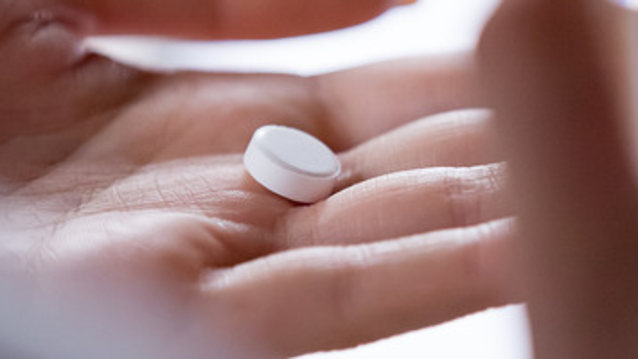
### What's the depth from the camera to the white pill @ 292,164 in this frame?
24.8cm

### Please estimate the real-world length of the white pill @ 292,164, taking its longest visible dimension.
1.3cm

